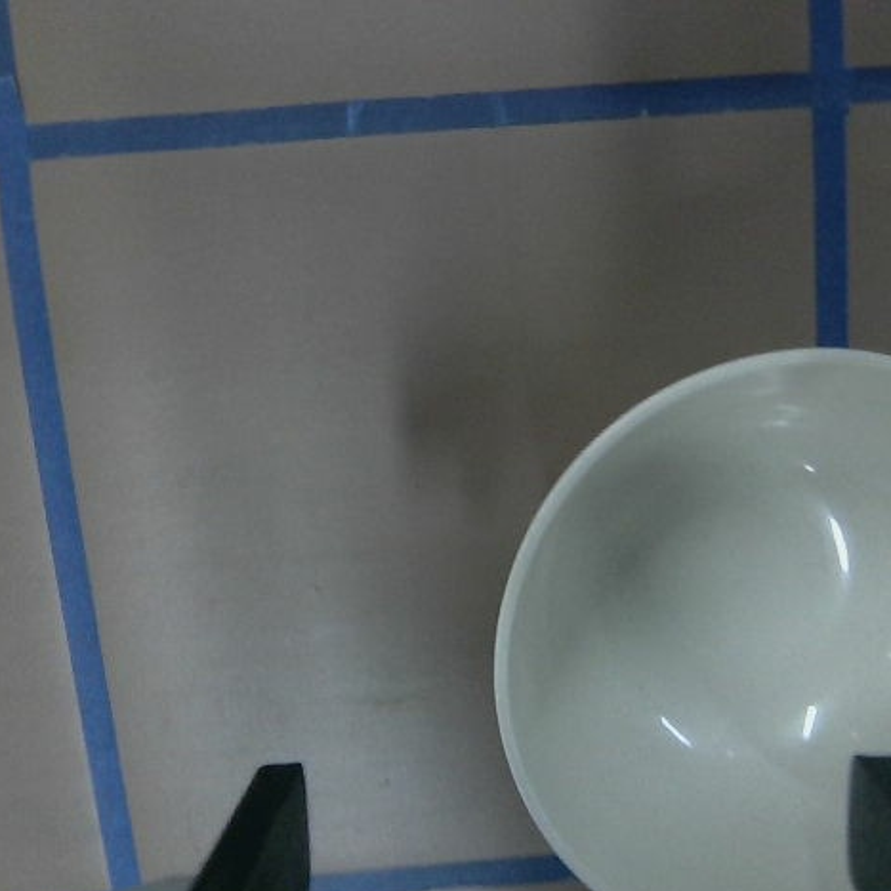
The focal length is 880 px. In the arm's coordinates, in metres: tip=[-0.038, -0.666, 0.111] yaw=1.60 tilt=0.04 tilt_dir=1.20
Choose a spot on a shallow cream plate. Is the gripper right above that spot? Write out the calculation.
Shallow cream plate: at (817, 558)
Spot straight below the gripper: (530, 597)
Gap right in the picture ~ 0.089 m
Gap up in the picture ~ 0.010 m
Picture right, in the arm's axes = (cos(yaw), sin(yaw)) = (cos(1.60), sin(1.60)) = (-0.029, 1.000)
Picture up, in the arm's axes = (-sin(yaw), cos(yaw)) = (-1.000, -0.029)
Move = gap right * picture right + gap up * picture up = 0.089 * (-0.029, 1.000) + 0.010 * (-1.000, -0.029) = (-0.013, 0.089) m
New position = tip + move = (-0.038, -0.666) + (-0.013, 0.089) = (-0.051, -0.577) m
Length of the move = sqrt((-0.013)**2 + 0.089**2) = 0.090 m
Lined up (within 0.02 m)? 0.090 >= 0.02, so no
